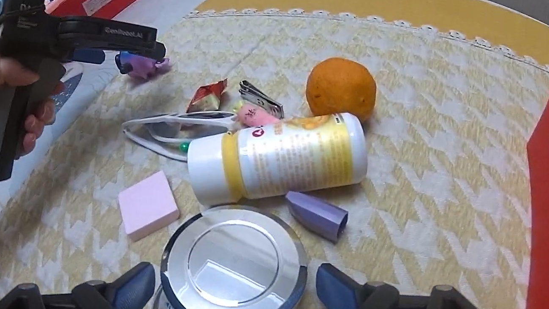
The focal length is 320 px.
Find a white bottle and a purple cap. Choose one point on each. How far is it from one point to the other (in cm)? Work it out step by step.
White bottle: at (301, 154), depth ≈ 17.6 cm
Purple cap: at (322, 217), depth ≈ 17.2 cm
Offset in the image plane ≈ 3.7 cm
Depth offset = 17.6 - 17.2 = 0.4 cm
Distance = √(offset in the image plane² + depth offset²) = √(3.7² + 0.4²) = 3.7 cm
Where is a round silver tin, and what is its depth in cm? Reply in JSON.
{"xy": [235, 263], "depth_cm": 15.5}
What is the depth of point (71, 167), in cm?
29.1
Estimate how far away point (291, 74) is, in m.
0.29
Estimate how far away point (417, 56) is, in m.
0.26
